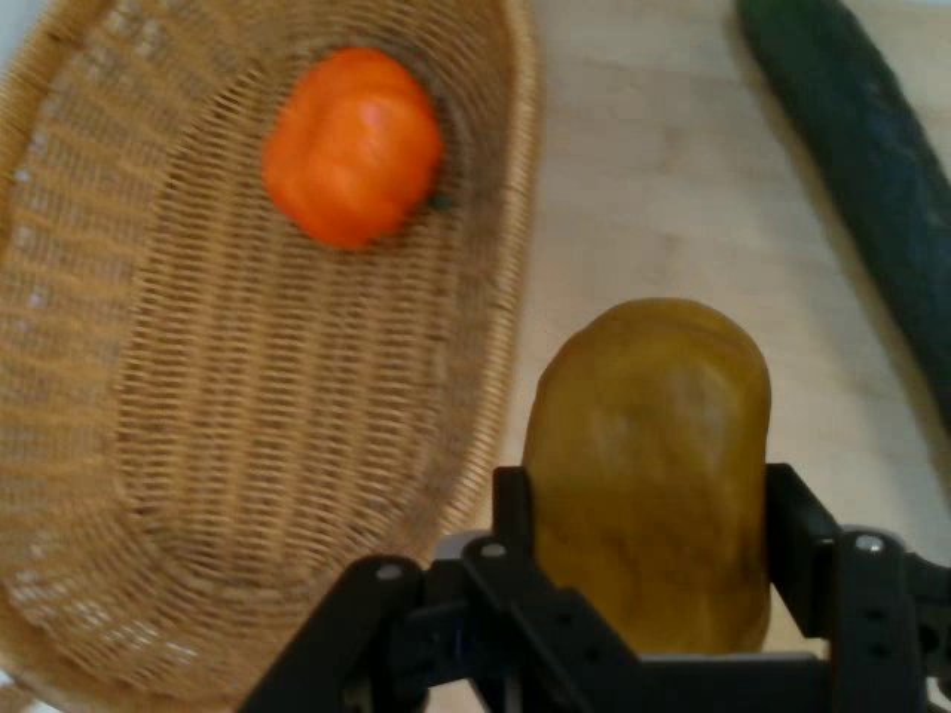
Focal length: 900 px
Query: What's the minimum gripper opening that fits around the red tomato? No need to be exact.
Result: Around 7 centimeters
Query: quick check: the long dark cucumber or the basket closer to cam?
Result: The long dark cucumber
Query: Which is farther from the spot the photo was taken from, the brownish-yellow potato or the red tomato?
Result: The red tomato
